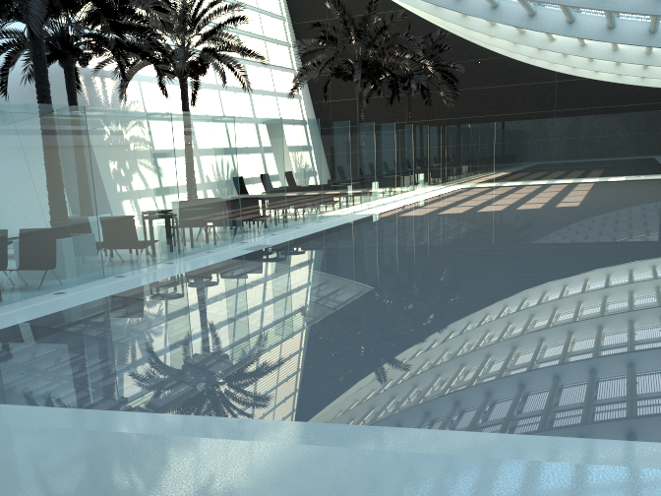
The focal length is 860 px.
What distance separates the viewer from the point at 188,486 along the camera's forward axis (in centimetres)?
453

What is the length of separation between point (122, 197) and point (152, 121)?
177 cm

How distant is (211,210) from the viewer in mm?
17915

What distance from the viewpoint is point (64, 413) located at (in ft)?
20.4

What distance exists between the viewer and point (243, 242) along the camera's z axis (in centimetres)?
1886

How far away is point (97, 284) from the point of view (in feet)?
43.4

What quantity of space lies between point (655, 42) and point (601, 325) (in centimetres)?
1583

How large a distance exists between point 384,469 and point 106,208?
10.4 m

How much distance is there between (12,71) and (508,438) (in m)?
20.6

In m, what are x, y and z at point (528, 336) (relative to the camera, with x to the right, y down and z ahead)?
(1.87, 0.84, 8.25)

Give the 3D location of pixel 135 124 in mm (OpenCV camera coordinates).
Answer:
(-3342, -2069, 15163)

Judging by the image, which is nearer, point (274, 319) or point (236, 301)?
point (274, 319)

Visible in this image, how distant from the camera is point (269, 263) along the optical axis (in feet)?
50.1

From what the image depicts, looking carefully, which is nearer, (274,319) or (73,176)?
(274,319)

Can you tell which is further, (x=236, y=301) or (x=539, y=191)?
(x=539, y=191)

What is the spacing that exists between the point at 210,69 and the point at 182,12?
314 inches

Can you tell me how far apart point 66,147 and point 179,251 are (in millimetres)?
3809

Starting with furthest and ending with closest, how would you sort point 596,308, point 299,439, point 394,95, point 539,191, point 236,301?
point 394,95
point 539,191
point 236,301
point 596,308
point 299,439

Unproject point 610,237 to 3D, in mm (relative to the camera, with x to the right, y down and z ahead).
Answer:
(5078, -130, 16387)

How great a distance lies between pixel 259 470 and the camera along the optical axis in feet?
15.5

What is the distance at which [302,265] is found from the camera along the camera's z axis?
14.7 metres

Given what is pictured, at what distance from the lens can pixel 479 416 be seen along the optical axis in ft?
18.9

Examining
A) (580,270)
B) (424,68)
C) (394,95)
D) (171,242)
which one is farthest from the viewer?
(394,95)
